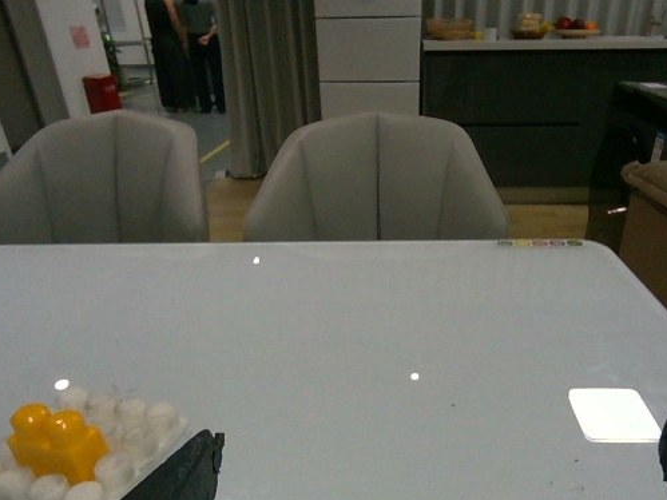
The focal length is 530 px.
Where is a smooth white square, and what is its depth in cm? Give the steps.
Location: (611, 413)
Endpoints: (575, 415), (651, 415)
Apparent span = 651 − 575 = 76 px
Physical span ≈ 7.3 cm
Depth = focal length × physical span / apparent span = 530 × 7.3 / 76 = 50.9 cm
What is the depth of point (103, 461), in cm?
41.9
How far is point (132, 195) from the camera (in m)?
1.050
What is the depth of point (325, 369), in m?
0.580
